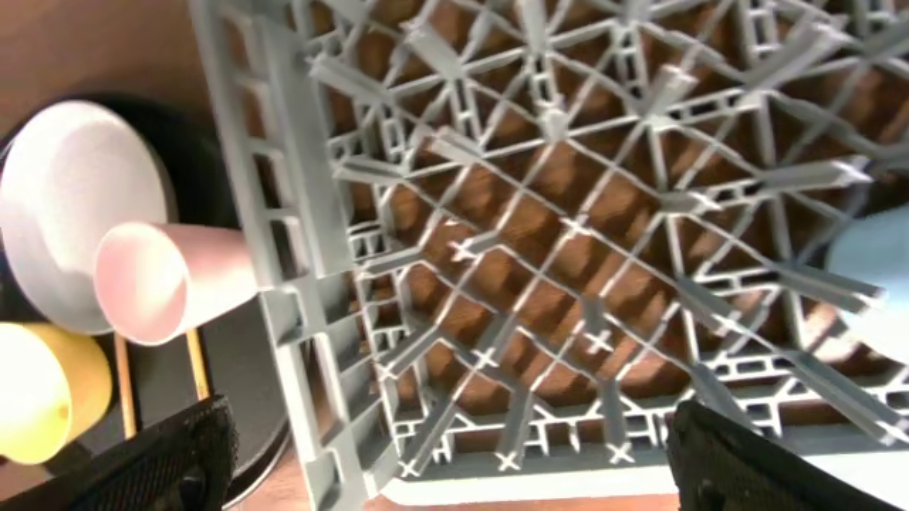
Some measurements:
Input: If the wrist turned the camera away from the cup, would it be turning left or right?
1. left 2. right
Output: 2.
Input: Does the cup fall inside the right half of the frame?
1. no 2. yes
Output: 1.
